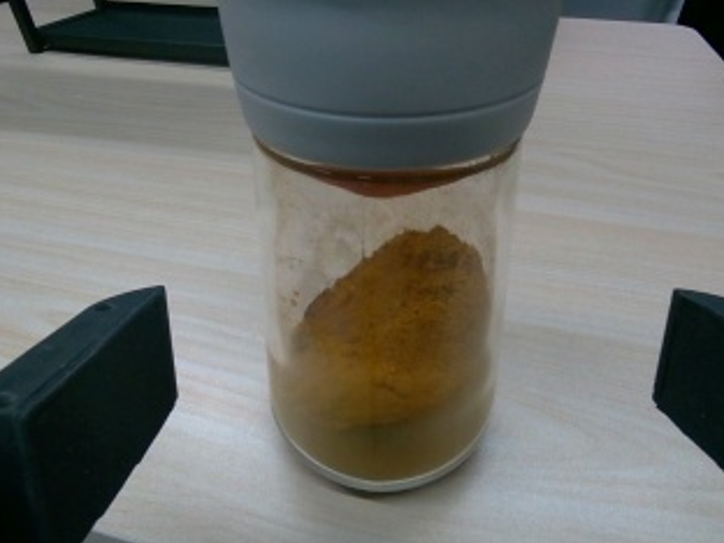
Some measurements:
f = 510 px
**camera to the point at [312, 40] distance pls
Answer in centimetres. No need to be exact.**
~7 cm.

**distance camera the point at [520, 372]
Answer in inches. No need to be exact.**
~7 in.

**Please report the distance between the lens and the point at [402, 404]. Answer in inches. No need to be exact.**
~4 in.

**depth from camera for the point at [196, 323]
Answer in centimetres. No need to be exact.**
~19 cm.

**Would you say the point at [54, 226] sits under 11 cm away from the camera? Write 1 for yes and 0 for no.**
0

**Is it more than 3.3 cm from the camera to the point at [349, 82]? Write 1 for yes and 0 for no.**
1

